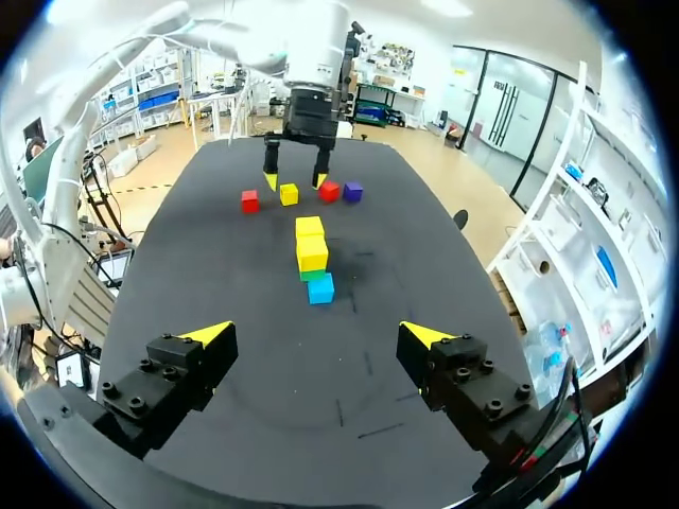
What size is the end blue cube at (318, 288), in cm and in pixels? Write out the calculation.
True size ≈ 3.2 cm
Edges: (307, 289), (333, 287)
Size in the image = √((333 − 307)² + (289 − 287)²) = 26 px
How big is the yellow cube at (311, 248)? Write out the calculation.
True size ≈ 3.7 cm
Edges: (310, 237), (314, 269)
Size in the image = √((314 − 310)² + (269 − 237)²) = 32 px
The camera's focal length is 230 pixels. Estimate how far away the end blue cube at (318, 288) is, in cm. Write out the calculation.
Distance from the camera = focal length × true size / size in the image = 230 × 3.2 / 26 = 28.3 cm
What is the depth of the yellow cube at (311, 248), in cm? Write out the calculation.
Distance from the camera = focal length × true size / size in the image = 230 × 3.7 / 32 = 26.6 cm
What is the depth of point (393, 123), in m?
3.740
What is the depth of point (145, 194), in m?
1.635
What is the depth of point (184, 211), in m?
0.396
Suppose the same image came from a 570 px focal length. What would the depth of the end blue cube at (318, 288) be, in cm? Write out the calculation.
Distance from the camera = focal length × true size / size in the image = 570 × 3.2 / 26 = 70.2 cm
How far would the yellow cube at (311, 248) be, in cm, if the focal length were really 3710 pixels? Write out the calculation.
Distance from the camera = focal length × true size / size in the image = 3710 × 3.7 / 32 = 429.0 cm
